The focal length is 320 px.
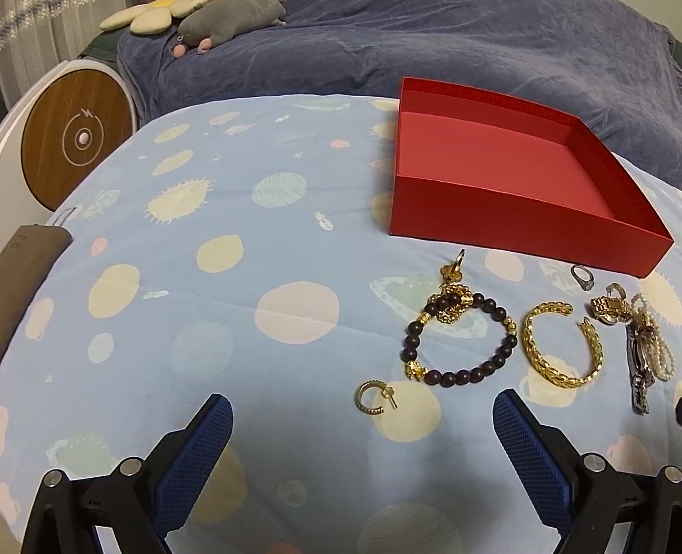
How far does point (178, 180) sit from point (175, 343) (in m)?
0.19

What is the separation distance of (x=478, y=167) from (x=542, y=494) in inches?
11.55

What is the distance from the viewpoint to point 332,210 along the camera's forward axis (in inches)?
9.71

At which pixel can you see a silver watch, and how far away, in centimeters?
[638, 369], 14.2 centimeters

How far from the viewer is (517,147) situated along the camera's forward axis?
324mm

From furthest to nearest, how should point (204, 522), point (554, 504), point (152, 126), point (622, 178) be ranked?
point (152, 126)
point (622, 178)
point (204, 522)
point (554, 504)

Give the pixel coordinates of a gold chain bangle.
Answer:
(561, 350)

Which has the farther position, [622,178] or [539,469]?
[622,178]

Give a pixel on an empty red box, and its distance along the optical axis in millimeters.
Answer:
[516, 227], 198 millimeters

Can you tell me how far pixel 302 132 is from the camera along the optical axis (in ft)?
1.11

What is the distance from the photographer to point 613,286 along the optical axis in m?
0.19

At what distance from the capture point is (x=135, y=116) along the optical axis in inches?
33.64

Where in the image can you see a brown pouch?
[0, 310]

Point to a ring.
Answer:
(583, 276)

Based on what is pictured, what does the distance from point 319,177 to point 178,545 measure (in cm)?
28.2

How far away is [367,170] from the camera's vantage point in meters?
0.28

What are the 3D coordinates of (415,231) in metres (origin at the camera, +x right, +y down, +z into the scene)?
(0.050, -0.032, 0.219)

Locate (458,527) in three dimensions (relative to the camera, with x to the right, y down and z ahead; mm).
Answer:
(51, 112, 108)

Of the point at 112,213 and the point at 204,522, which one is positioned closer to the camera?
the point at 204,522

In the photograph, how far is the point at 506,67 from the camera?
0.65 m

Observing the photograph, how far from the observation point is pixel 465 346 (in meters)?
0.17

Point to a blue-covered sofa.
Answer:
[416, 32]

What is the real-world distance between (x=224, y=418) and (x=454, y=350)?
0.12 metres
